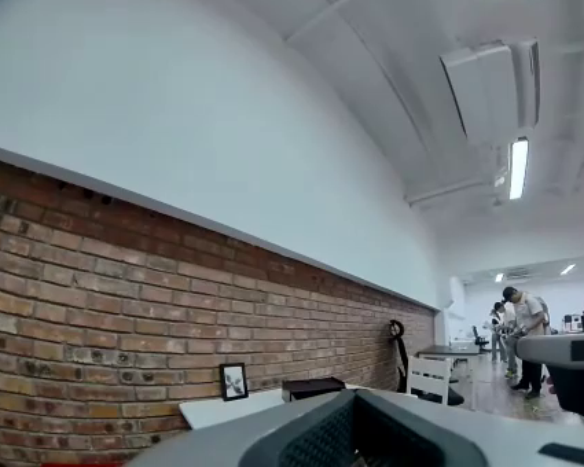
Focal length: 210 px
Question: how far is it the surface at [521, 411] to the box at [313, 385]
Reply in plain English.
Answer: The direct distance between the surface at [521, 411] and the box at [313, 385] works out to 107.3 in.

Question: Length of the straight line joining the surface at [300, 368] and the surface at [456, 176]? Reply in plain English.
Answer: A string stretched from the surface at [300, 368] to the surface at [456, 176] would measure 122.4 in.

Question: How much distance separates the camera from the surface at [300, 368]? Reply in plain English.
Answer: Looking through the camera, the surface at [300, 368] is about 38.3 in away.

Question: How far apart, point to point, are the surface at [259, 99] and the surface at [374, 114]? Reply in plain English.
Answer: Measured in 3D, the distance from the surface at [259, 99] to the surface at [374, 114] is 55.2 in.

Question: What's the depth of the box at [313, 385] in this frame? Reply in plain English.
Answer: From the lens, the box at [313, 385] is about 27.8 in away.

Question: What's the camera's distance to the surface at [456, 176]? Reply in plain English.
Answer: From the viewpoint of this photo, the surface at [456, 176] is 93.5 in away.

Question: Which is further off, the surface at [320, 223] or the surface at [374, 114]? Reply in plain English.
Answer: In this photo, of the surface at [320, 223] and the surface at [374, 114], the more distant one is the surface at [374, 114].

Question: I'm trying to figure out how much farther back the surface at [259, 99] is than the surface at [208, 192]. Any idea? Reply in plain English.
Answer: The extra depth of the surface at [259, 99] over the surface at [208, 192] is 12.7 in.

